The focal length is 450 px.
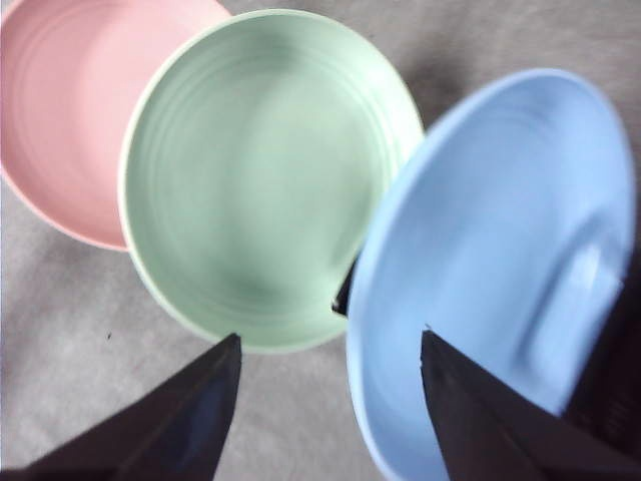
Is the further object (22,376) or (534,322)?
(22,376)

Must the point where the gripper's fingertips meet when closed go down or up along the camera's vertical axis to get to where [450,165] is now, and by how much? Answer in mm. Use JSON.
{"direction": "up", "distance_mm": 61}

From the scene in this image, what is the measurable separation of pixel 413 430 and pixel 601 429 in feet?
0.406

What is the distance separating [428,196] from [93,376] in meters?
0.349

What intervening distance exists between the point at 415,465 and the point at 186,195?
7.16 inches

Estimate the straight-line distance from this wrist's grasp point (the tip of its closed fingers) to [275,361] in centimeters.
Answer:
22.7

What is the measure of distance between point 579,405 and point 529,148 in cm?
14.2

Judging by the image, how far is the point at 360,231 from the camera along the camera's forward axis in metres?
0.307

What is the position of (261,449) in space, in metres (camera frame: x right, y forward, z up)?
(-0.048, 0.324, -0.150)

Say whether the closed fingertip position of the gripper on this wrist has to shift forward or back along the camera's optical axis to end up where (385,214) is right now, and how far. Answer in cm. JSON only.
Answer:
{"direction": "forward", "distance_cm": 3.9}

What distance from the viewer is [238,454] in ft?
1.079

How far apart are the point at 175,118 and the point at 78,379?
11.05 inches

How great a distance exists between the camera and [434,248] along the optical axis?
0.689 feet

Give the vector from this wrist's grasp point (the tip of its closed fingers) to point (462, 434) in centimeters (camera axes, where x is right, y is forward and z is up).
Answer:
(2.6, -3.2, -1.0)

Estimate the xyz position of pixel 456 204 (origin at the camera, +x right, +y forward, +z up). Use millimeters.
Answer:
(59, 209, 16)

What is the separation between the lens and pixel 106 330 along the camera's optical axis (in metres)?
0.403

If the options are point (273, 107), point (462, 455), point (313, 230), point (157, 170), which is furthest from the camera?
point (313, 230)

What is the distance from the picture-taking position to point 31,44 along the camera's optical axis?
0.310m

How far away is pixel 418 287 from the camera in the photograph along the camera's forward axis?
0.210 metres

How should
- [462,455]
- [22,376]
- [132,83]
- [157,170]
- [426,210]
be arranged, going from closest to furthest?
[462,455]
[426,210]
[157,170]
[132,83]
[22,376]

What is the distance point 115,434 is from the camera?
75mm

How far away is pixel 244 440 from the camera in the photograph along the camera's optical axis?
330 mm

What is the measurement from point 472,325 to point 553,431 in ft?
0.547

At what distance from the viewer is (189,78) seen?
0.238 m

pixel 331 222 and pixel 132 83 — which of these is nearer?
pixel 331 222

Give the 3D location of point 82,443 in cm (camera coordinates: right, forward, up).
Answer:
(-4.0, 7.3, -3.3)

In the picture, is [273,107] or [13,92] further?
[13,92]
